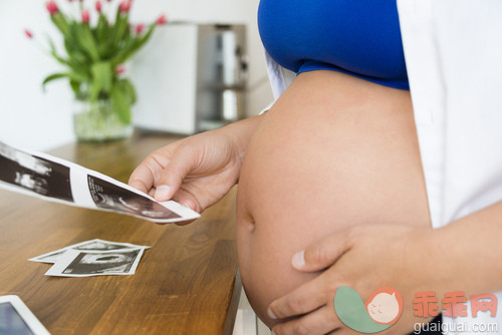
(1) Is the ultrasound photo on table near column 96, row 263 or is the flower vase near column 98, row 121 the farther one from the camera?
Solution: flower vase
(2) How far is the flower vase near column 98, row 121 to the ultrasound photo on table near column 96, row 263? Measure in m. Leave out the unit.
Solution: 1.06
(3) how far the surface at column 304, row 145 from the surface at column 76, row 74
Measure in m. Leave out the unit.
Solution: 1.16
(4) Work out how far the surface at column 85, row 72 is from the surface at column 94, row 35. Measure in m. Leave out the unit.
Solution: 0.09
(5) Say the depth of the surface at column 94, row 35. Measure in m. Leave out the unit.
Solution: 1.81
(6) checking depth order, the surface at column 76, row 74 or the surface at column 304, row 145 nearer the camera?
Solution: surface at column 304, row 145
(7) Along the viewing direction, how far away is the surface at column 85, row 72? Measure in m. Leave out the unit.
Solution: 1.81
